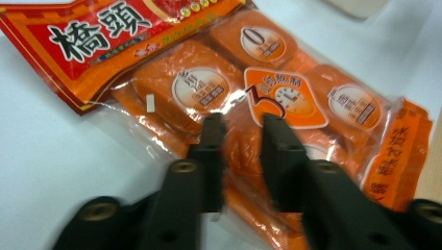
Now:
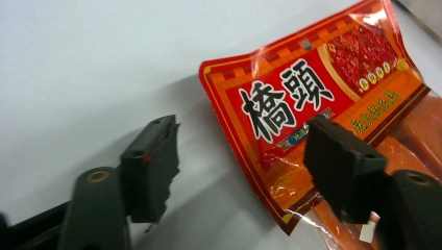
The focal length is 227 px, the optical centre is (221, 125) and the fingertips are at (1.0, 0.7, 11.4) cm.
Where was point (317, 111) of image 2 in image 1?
[133, 36]
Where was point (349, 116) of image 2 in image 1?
[164, 35]
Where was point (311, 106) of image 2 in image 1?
[127, 33]
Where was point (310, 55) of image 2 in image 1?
out of view
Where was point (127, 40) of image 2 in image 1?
out of view
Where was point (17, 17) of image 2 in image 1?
out of view
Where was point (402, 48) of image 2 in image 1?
out of view
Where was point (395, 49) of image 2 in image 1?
out of view
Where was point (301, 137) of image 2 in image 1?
[112, 55]
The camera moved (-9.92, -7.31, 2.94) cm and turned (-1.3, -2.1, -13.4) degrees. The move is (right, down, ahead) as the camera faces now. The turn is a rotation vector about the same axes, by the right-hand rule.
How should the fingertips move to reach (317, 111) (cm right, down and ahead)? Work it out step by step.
In image 1: (133, 36)
Lens distortion: small
Corrected for the turn = (133, 36) rotated by (1.3, 2.1, 13.4) degrees = (165, 14)
Disparity in x = 165 - 317 = -152 px
Pixels from centre = 165 - 221 = -56 px
Depth = (focal length * move right - pixels from centre * move ahead) / disparity = (227 * (-9.92) - (-56) * 2.94) / (-152) = (-2251.84 - (-164.64)) / (-152) = -2087.2 / (-152) = 13.7 cm
Right of the camera = (x - centre x) * depth / focal length = (317 - 221) * 13.7 / 227 = 5.8 cm
Down from the camera = (y - centre y) * depth / focal length = (111 - 125) * 13.7 / 227 = -0.8 cm
From the fingertips = (right, down, depth) - fingertips = (5.8, -0.8, 13.7) - (1.0, 0.7, 11.4) = (4.8, -1.5, 2.3) cm
Is that point where the fingertips would close? no
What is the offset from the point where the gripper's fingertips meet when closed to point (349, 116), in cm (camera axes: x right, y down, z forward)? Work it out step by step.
In image 1: (164, 35)
Lens distortion: small
Corrected for the turn = (164, 35) rotated by (1.3, 2.1, 13.4) degrees = (195, 20)
Disparity in x = 195 - 349 = -154 px
Pixels from centre = 195 - 221 = -26 px
Depth = (focal length * move right - pixels from centre * move ahead) / disparity = (227 * (-9.92) - (-26) * 2.94) / (-154) = (-2251.84 - (-76.44)) / (-154) = -2175.4 / (-154) = 14.1 cm
Right of the camera = (x - centre x) * depth / focal length = (349 - 221) * 14.1 / 227 = 8.0 cm
Down from the camera = (y - centre y) * depth / focal length = (116 - 125) * 14.1 / 227 = -0.6 cm
From the fingertips = (right, down, depth) - fingertips = (8.0, -0.6, 14.1) - (1.0, 0.7, 11.4) = (7.0, -1.3, 2.7) cm
Is that point where the fingertips would close? no
